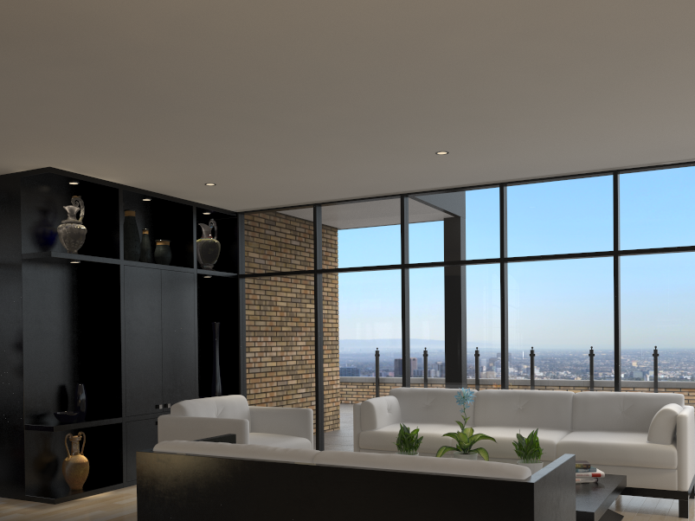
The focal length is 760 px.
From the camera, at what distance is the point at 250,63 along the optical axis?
4.07 metres

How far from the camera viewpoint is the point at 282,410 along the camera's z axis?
6.28 meters

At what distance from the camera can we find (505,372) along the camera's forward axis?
23.0ft

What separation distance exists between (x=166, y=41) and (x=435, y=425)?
4192 mm

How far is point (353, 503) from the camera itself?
322 centimetres

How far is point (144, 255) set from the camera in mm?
7367

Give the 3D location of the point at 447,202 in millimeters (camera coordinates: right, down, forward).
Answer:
(950, -541, 7451)

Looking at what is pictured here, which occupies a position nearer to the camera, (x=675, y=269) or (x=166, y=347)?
(x=675, y=269)

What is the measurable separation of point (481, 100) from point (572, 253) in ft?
8.45

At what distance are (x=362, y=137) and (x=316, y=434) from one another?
11.6ft

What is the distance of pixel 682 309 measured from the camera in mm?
6408

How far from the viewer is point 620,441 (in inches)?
223

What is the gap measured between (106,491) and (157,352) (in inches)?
54.6

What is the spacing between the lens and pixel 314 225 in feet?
26.4

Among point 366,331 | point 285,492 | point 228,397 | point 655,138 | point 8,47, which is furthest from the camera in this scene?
point 366,331

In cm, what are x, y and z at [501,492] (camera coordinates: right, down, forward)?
(61, 91, 294)

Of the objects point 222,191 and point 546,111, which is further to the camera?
point 222,191

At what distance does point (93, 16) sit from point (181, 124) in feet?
5.48

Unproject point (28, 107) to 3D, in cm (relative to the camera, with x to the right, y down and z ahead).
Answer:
(-194, -92, 472)

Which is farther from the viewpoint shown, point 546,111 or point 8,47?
point 546,111

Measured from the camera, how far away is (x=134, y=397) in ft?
22.5

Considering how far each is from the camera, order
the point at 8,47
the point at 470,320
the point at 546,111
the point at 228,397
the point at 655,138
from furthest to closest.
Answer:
1. the point at 470,320
2. the point at 228,397
3. the point at 655,138
4. the point at 546,111
5. the point at 8,47

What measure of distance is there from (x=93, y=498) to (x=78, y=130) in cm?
303
